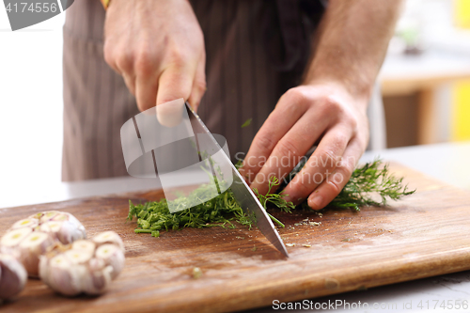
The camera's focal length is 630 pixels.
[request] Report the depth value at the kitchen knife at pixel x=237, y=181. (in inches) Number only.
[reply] 23.1
